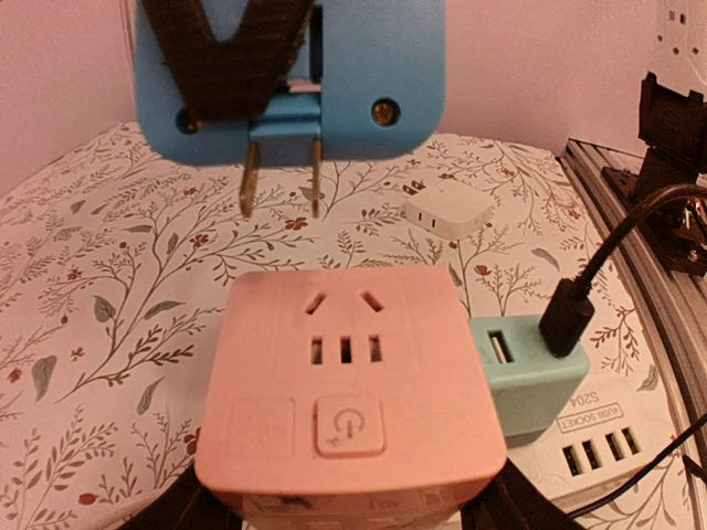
### Measure the straight-line distance from pixel 241,120 to pixel 391,274. [mm] Digits only.
54

### Pixel 114,205 and pixel 472,427: distance? [mm] Digits only.
371

### Depth to pixel 391,274, please. [mm] Digits only.
98

### How far is pixel 193,332 from me, looking through this camera? [mm] Digits only.
199

### Tell me: pixel 241,120 or pixel 478,303, which is nearer the camera?
pixel 241,120

